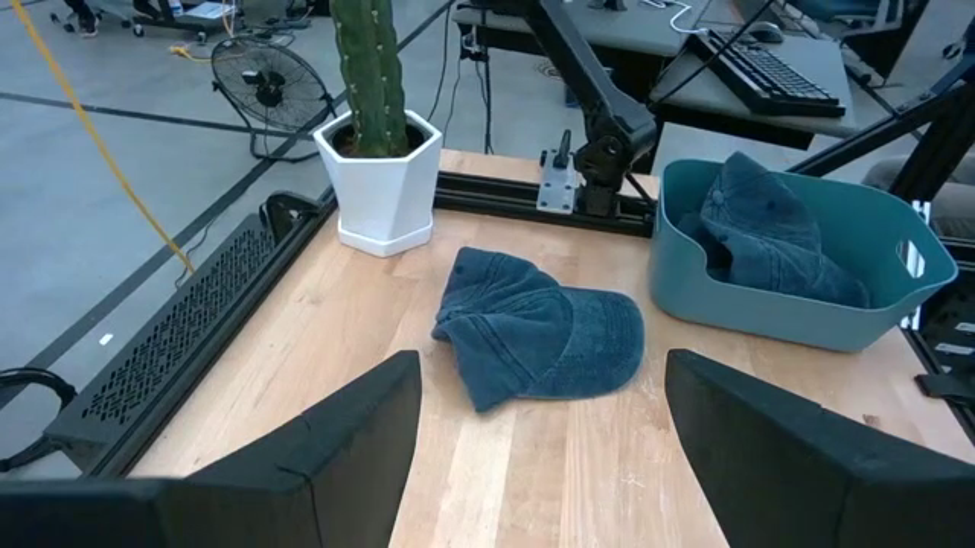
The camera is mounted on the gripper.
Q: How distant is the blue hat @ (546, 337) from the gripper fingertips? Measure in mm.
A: About 367 millimetres.
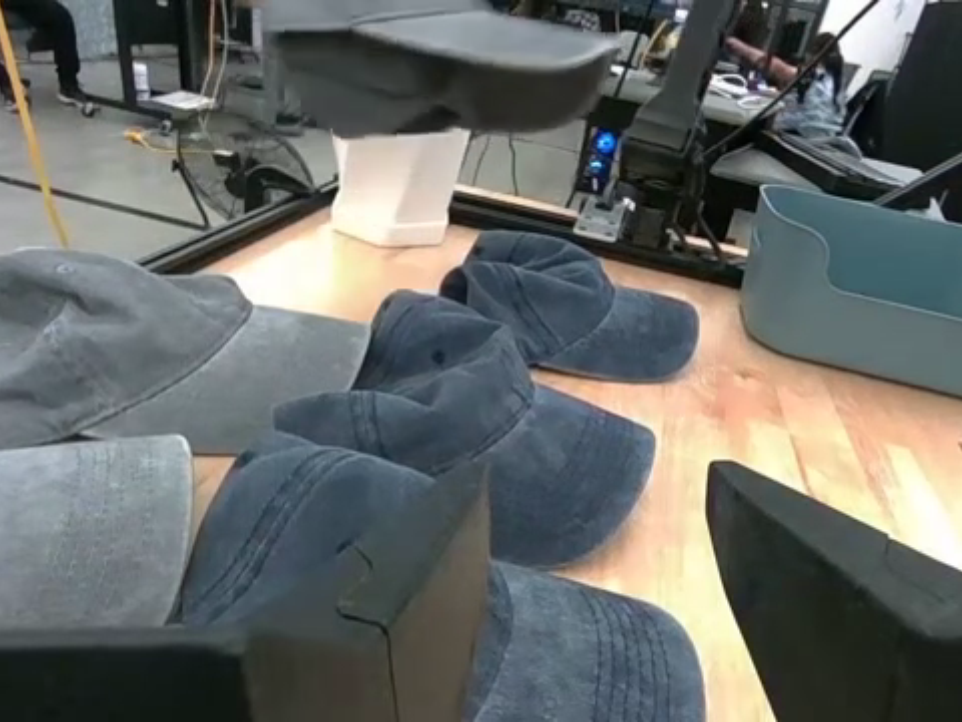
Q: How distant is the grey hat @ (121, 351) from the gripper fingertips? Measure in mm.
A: About 318 millimetres.
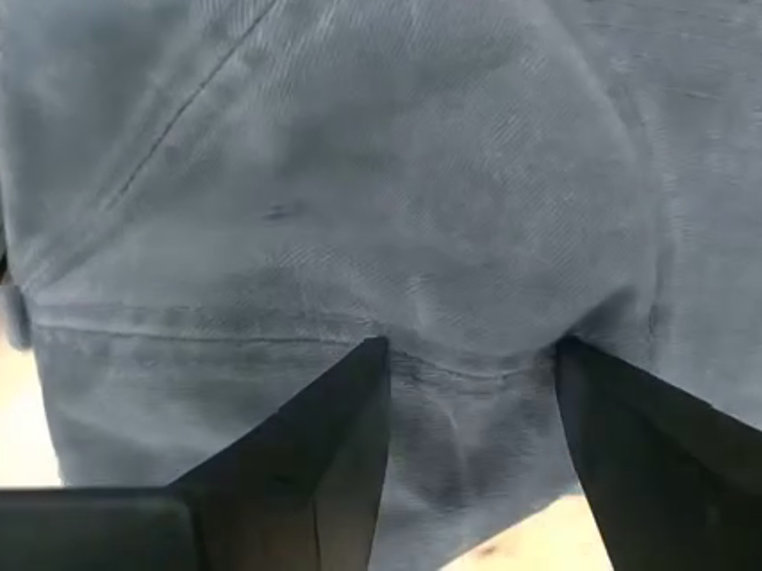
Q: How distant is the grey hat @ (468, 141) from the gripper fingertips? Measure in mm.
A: About 40 millimetres.
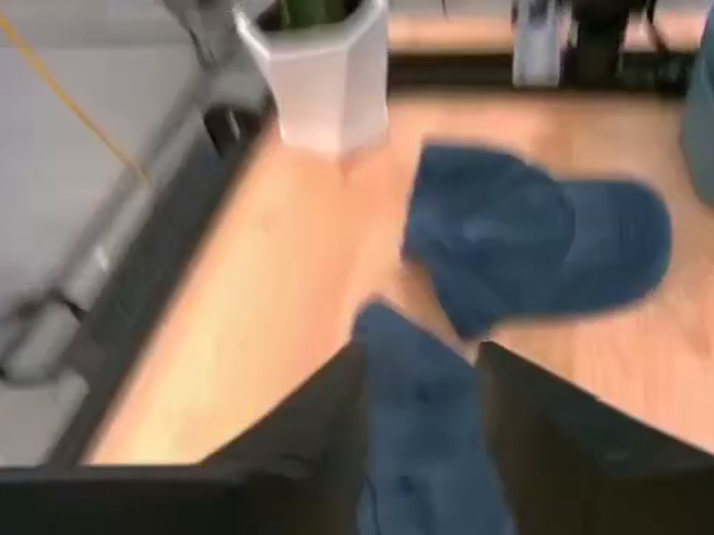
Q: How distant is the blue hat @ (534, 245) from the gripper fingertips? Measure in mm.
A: About 284 millimetres.
